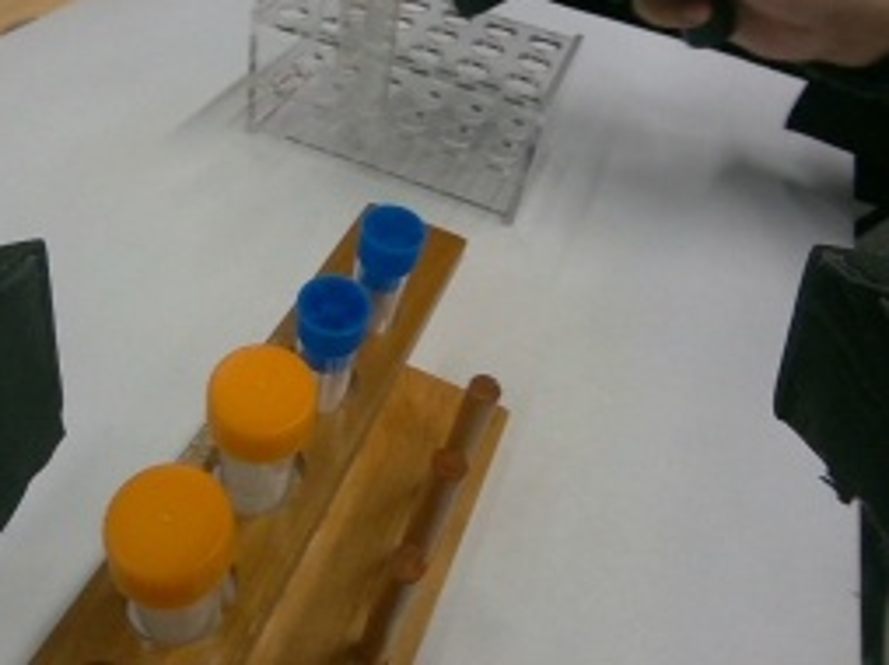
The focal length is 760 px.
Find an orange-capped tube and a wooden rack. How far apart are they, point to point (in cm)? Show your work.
Orange-capped tube: pixel (169, 516), depth: about 12.2 cm
Wooden rack: pixel (337, 579), depth: about 22.9 cm
Gap across the image: about 6.3 cm
Depth gap = 22.9 - 12.2 = 10.7 cm
Distance = sqrt(gap across the image^2 + depth gap^2) = sqrt(6.3^2 + 10.7^2) = 12.4 cm
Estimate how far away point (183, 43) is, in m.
0.489
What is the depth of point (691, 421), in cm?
30.6
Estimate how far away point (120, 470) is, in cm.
26.4
